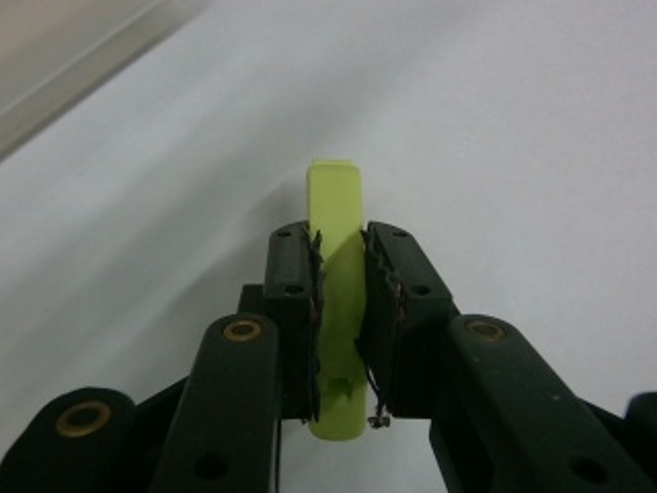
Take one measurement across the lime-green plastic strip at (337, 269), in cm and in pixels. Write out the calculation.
True size ≈ 5.9 cm
Opposite edges: (336, 161), (339, 438)
Size in the image = √((339 - 336)² + (438 - 161)²) = 277 px
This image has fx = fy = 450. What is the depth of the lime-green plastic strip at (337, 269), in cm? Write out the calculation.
Depth = focal length × true size / size in the image = 450 × 5.9 / 277 = 9.6 cm
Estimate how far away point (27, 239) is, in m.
0.127
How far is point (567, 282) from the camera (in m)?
0.135
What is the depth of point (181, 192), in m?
0.135
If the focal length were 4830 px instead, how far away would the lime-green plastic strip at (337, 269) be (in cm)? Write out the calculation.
Depth = focal length × true size / size in the image = 4830 × 5.9 / 277 = 102.9 cm
